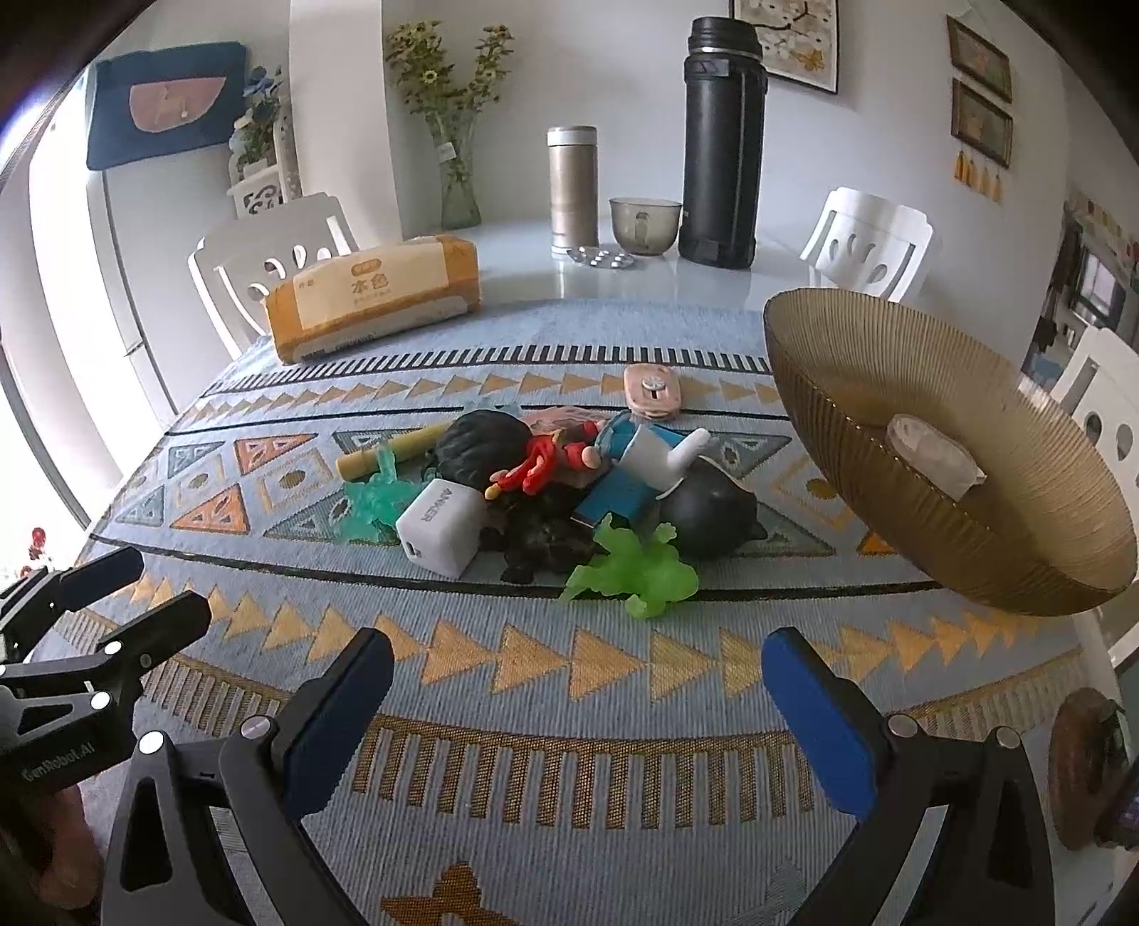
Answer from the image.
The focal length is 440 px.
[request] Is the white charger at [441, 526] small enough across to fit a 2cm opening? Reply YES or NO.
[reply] NO
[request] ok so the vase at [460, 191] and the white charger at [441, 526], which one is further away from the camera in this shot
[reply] the vase
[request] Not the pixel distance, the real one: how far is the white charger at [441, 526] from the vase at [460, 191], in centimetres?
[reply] 94.1cm
